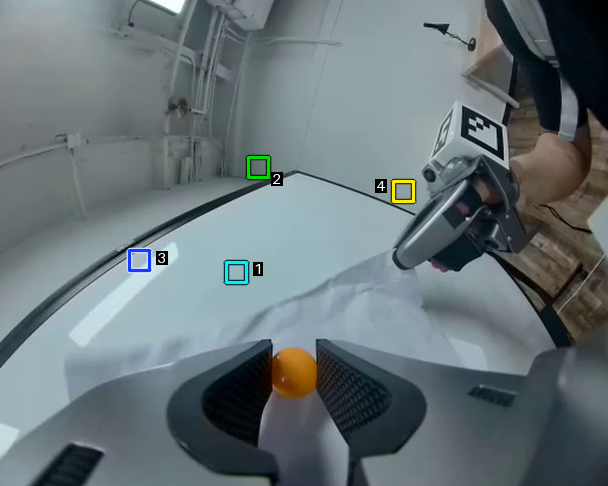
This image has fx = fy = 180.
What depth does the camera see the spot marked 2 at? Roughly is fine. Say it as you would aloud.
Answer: two hundred twelve centimetres
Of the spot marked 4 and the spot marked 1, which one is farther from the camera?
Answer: the spot marked 4
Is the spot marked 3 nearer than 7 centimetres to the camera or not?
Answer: no
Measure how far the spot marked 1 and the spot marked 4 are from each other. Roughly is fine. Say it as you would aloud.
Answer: two hundred fourteen centimetres
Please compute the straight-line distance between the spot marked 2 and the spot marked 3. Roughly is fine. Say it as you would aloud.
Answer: two hundred twenty-five centimetres
